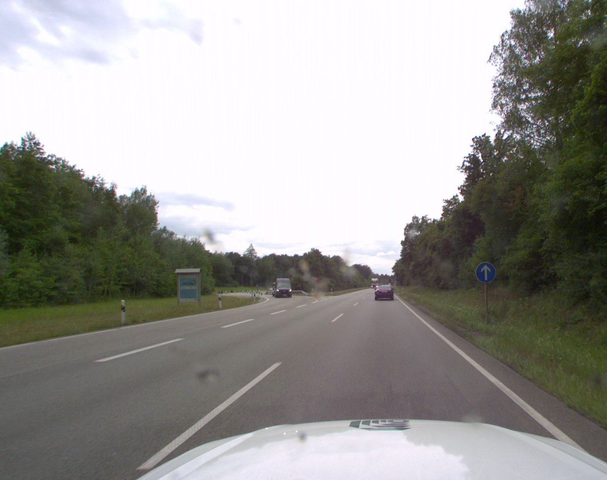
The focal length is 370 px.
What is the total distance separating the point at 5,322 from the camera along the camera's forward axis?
22008mm

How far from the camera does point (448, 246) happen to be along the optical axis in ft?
113

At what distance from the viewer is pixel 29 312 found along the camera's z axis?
28.2 m

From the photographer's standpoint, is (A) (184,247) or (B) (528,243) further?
(A) (184,247)

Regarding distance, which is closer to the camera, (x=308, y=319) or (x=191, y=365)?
(x=191, y=365)

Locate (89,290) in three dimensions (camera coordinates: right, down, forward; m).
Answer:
(-20.95, 5.38, 41.59)

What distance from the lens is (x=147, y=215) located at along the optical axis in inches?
2695

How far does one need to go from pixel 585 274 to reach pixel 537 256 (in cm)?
508

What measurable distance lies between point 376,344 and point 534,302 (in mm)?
9443

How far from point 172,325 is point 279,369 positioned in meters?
9.87

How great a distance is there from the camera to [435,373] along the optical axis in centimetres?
539

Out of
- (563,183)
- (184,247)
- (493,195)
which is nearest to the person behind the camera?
(563,183)

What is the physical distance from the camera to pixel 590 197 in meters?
8.84

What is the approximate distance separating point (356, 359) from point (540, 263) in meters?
12.5

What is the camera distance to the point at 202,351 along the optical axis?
8.77 meters

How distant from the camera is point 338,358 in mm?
7081

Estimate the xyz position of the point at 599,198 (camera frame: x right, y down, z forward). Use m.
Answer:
(8.15, -1.20, 8.88)

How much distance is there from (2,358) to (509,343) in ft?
37.7

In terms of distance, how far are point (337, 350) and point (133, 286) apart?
1884 inches

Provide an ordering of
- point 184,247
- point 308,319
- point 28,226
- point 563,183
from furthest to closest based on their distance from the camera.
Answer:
point 184,247 → point 28,226 → point 308,319 → point 563,183

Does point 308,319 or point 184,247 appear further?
point 184,247

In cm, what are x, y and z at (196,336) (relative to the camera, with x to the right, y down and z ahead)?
(-310, 292, 1165)

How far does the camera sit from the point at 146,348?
31.8ft
